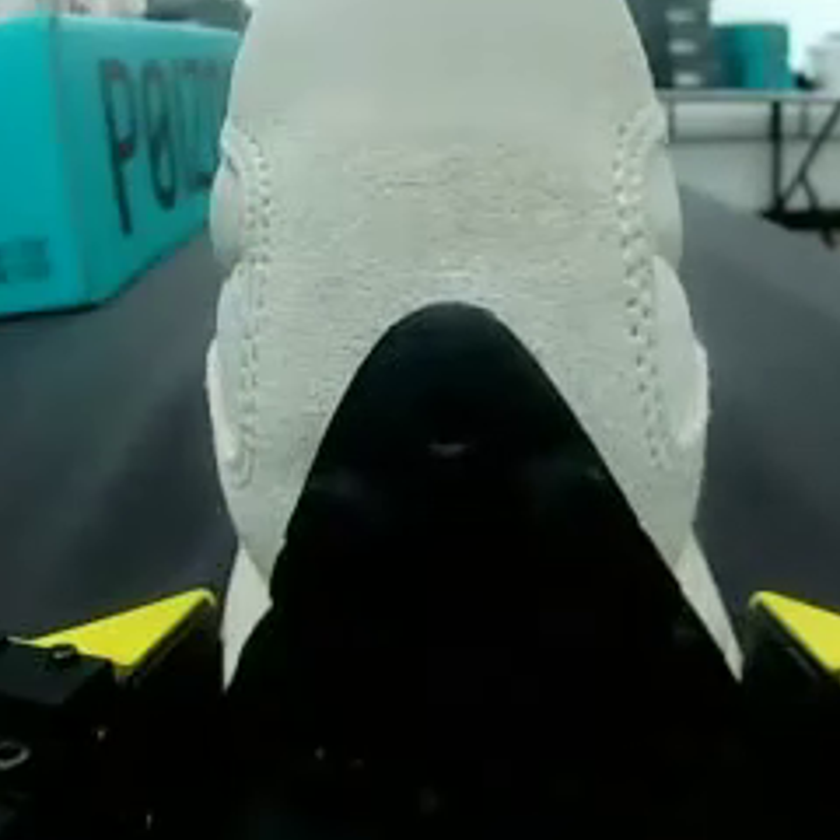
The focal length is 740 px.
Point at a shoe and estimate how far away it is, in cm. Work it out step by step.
Pixel: (439, 110)
Edge pixels: (222, 295), (673, 265)
Apparent size = √((673 - 222)² + (295 - 265)²) = 452 px
Real size ≈ 6.2 cm
Distance from the camera = focal length × real size / apparent size = 740 × 6.2 / 452 = 10.2 cm
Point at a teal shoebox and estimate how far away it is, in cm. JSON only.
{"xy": [12, 169], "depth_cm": 32.1}
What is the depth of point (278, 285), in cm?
9.3
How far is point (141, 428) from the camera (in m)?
0.220
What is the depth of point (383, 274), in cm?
9.3
